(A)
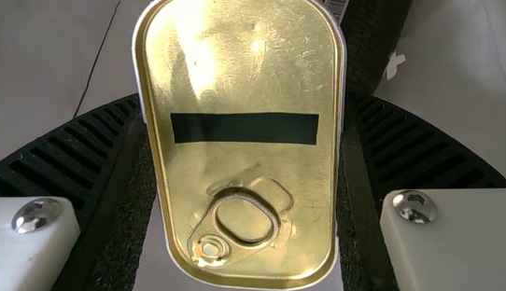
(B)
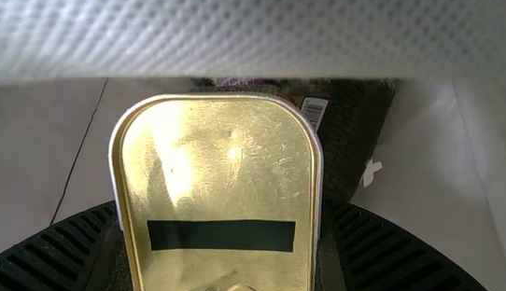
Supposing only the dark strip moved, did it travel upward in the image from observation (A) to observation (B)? no
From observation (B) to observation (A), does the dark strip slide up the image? yes
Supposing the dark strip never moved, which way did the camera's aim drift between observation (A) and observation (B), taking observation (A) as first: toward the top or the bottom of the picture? the top
